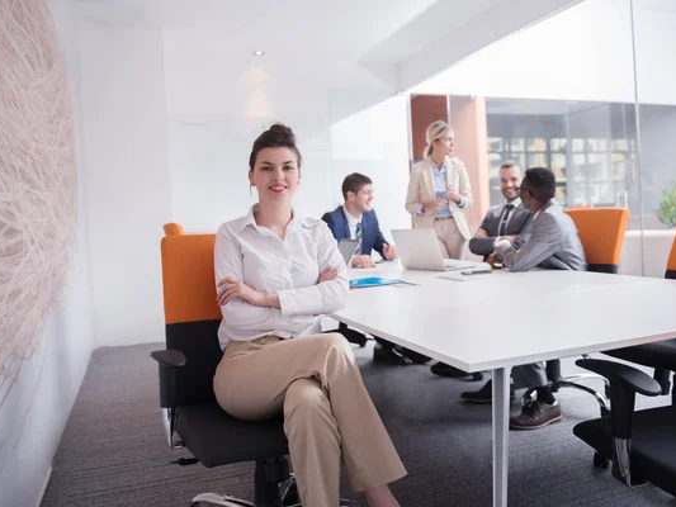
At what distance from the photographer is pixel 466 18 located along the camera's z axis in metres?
6.02

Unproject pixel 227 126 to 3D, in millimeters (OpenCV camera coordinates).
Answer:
(-1346, -1556, 6800)

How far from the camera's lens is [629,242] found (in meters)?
5.37

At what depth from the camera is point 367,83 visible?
7.57 meters

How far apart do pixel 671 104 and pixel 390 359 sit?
342 cm

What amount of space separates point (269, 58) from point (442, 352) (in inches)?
244

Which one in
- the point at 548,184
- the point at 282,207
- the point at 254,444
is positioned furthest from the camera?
the point at 548,184

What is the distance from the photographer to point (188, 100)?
664cm

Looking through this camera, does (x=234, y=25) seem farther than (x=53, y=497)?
Yes

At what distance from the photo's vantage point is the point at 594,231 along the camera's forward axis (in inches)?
127

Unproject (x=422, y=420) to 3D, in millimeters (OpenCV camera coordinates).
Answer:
(472, 926, 3084)

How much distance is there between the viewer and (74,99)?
4.89m

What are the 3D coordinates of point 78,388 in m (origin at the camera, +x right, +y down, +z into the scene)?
(-1.84, 0.96, 3.96)

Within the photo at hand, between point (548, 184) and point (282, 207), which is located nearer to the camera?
point (282, 207)

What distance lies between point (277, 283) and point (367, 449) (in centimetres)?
73

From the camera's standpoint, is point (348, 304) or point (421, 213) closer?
point (348, 304)

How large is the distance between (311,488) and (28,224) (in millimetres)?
1683

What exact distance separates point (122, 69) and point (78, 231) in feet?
6.99

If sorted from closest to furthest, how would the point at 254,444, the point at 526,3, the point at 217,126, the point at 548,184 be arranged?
1. the point at 254,444
2. the point at 548,184
3. the point at 526,3
4. the point at 217,126

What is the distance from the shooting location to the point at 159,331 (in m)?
5.99

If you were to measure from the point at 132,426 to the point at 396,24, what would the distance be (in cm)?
489

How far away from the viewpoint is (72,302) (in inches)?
153

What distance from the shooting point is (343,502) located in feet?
6.64
